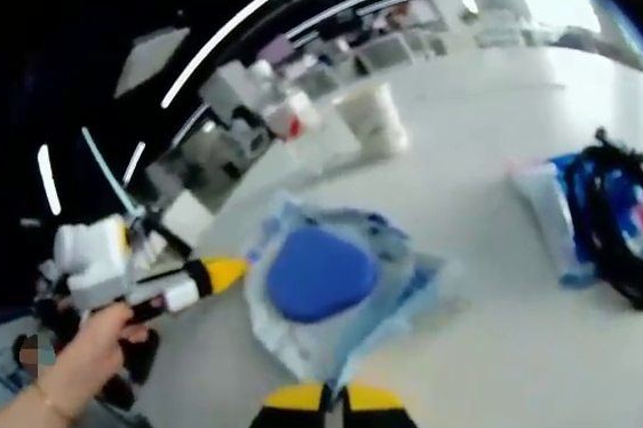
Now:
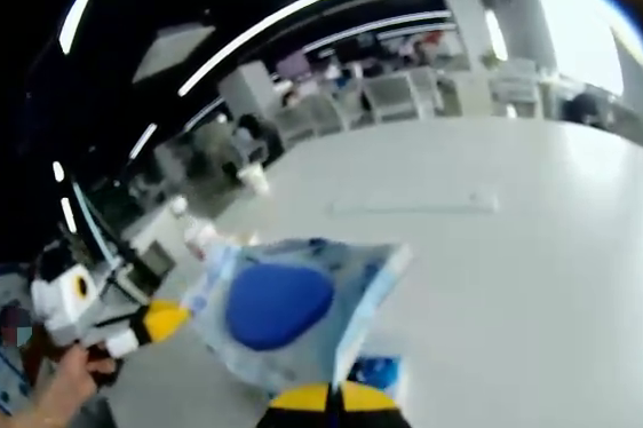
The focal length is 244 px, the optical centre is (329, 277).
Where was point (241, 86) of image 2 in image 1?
[224, 87]
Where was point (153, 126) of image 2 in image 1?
[142, 144]
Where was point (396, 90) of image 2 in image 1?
[391, 51]
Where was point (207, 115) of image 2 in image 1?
[194, 124]
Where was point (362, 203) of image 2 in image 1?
[450, 88]
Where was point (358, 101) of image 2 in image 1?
[352, 69]
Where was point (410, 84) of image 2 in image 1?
[403, 42]
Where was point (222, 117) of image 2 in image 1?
[209, 124]
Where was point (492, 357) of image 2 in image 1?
out of view
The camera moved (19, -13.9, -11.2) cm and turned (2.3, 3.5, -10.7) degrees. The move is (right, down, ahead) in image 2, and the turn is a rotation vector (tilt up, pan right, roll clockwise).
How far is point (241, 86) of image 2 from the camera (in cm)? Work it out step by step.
Match in image 1: (224, 87)
Lens distortion: too large to triangulate
Depth ≈ 374.8 cm
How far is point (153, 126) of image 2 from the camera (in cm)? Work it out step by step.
Match in image 1: (142, 144)
Lens distortion: too large to triangulate
Depth ≈ 360.2 cm
